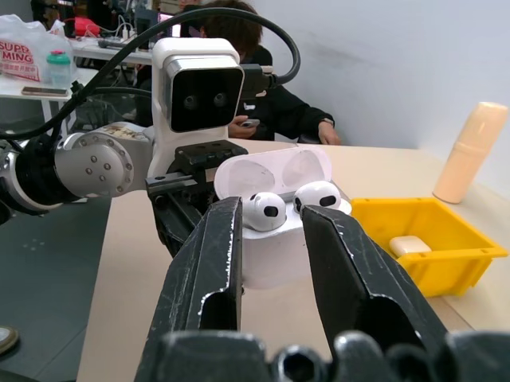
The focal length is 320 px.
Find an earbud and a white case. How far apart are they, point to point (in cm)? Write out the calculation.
Earbud: at (264, 214), depth ≈ 11.6 cm
White case: at (275, 255), depth ≈ 12.4 cm
Difference in the image plane ≈ 1.7 cm
Depth difference = 12.4 - 11.6 = 0.8 cm
Distance = √(difference in the image plane² + depth difference²) = √(1.7² + 0.8²) = 1.9 cm
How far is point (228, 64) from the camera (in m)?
0.16
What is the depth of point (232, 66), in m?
0.16
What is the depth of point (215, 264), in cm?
6.3
